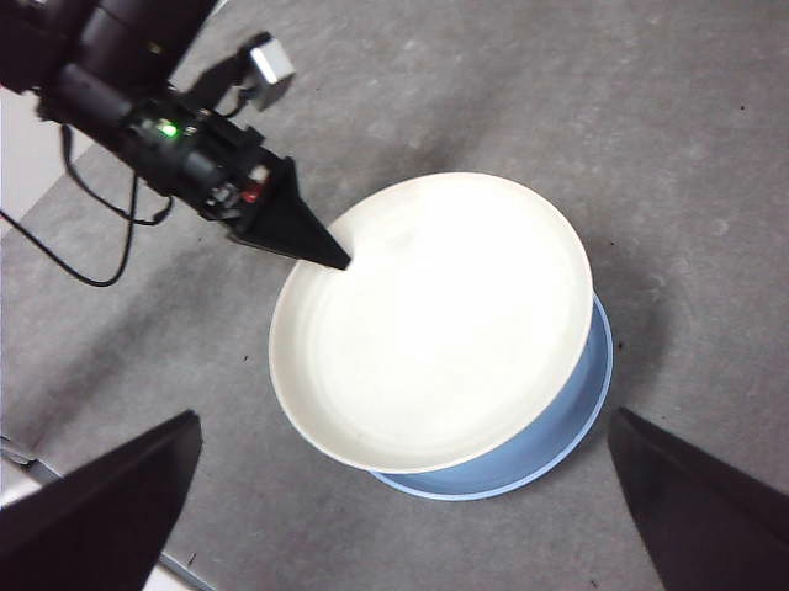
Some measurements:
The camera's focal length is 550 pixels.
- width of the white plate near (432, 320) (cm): 19.7
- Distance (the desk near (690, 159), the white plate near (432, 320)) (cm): 25.2
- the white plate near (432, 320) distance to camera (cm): 35.9
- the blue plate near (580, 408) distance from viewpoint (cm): 34.1
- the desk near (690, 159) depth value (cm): 43.7
